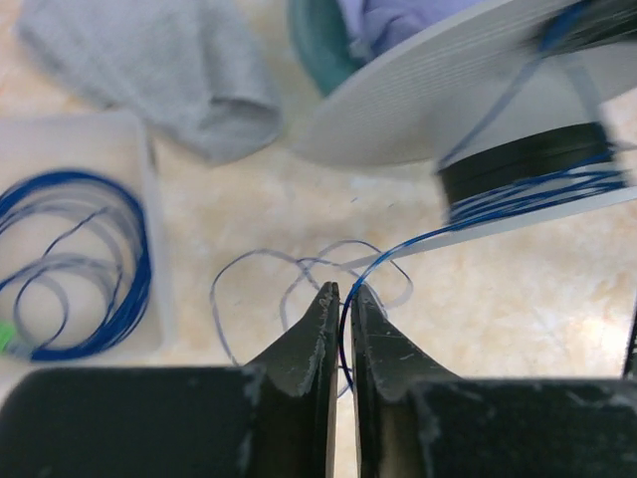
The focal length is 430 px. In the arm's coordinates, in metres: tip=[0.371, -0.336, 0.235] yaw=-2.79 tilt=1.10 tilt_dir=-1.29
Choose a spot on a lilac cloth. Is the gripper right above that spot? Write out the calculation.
Lilac cloth: at (383, 22)
Going straight down, the gripper lands at: (309, 320)
Offset right in the picture ~ 0.053 m
Offset up in the picture ~ 0.245 m
Picture right, in the arm's axes = (cos(yaw), sin(yaw)) = (cos(-2.79), sin(-2.79)) = (-0.939, -0.344)
Picture up, in the arm's axes = (-sin(yaw), cos(yaw)) = (0.344, -0.939)
Move = offset right * picture right + offset up * picture up = 0.053 * (-0.939, -0.344) + 0.245 * (0.344, -0.939) = (0.035, -0.248) m
Goal = tip + move = (0.371, -0.336) + (0.035, -0.248) = (0.406, -0.584) m
Distance to move = sqrt(0.035**2 + (-0.248)**2) = 0.250 m
Lined up (within 0.02 m)? 0.250 >= 0.02, so no
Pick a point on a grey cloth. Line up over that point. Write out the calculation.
Grey cloth: at (160, 59)
Going straight down, the gripper lands at: (309, 320)
Offset right in the picture ~ -0.123 m
Offset up in the picture ~ 0.198 m
Picture right, in the arm's axes = (cos(yaw), sin(yaw)) = (cos(-2.79), sin(-2.79)) = (-0.939, -0.344)
Picture up, in the arm's axes = (-sin(yaw), cos(yaw)) = (0.344, -0.939)
Move = offset right * picture right + offset up * picture up = -0.123 * (-0.939, -0.344) + 0.198 * (0.344, -0.939) = (0.184, -0.144) m
Goal = tip + move = (0.371, -0.336) + (0.184, -0.144) = (0.555, -0.480) m
Distance to move = sqrt(0.184**2 + (-0.144)**2) = 0.234 m
Lined up to begin with (within 0.02 m)? 0.234 >= 0.02, so no
